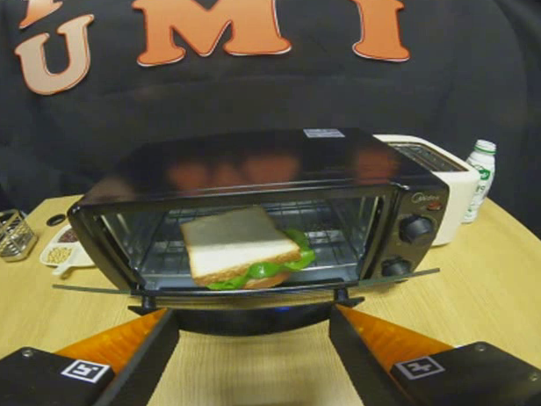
1. Which sits in front relative to the camera, the black toaster oven at <256, 170> or the small white dish at <62, 253>?
black toaster oven
2. Guess how far the spot at <411, 187> is from the lens. In m, please. Just the number.
0.240
3. What's the depth to the spot at <282, 170> in m? Just the number.
0.285
4. Can you tell how far the spot at <451, 300> is from the camera in m? Just the number.
0.344
5. closer one? the spot at <38, 238> / the spot at <47, 174>
spot at <38, 238>
